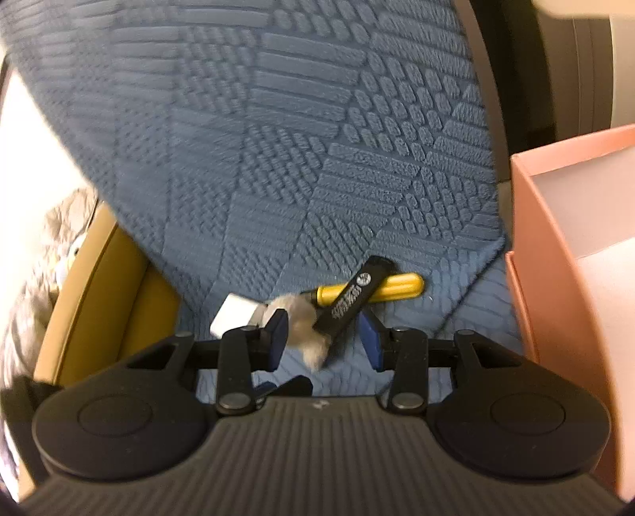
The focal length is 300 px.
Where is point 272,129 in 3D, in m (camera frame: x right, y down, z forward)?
(-0.027, -0.063, 0.146)

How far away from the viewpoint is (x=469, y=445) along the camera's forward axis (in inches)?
1.59

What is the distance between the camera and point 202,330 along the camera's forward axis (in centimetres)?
31.0

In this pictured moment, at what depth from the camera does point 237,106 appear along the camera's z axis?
0.458ft

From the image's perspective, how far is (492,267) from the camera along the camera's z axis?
185 mm

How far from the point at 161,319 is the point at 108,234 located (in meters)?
0.130

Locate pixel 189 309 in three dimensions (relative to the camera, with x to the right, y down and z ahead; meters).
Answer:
(-0.153, 0.072, 0.306)

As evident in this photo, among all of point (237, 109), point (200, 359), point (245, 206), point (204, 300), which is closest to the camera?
point (200, 359)

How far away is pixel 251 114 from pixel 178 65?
54mm

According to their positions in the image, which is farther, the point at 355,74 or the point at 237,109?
the point at 237,109

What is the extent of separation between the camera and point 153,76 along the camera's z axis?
130 mm

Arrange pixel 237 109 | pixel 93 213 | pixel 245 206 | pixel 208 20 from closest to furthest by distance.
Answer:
pixel 208 20
pixel 237 109
pixel 245 206
pixel 93 213

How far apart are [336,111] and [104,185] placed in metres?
0.208

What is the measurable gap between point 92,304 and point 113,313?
0.031 meters

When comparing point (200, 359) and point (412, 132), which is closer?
point (200, 359)

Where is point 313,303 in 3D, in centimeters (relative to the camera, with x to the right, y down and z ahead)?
(-0.7, 4.5, 22.8)

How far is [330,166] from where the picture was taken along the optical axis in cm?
15.5

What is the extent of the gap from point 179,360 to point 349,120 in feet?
0.413

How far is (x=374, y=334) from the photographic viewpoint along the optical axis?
99 mm

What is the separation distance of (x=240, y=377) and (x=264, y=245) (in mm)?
151

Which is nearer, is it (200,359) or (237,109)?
(200,359)

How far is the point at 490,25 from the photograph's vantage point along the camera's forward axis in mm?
86

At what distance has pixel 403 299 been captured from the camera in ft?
0.719
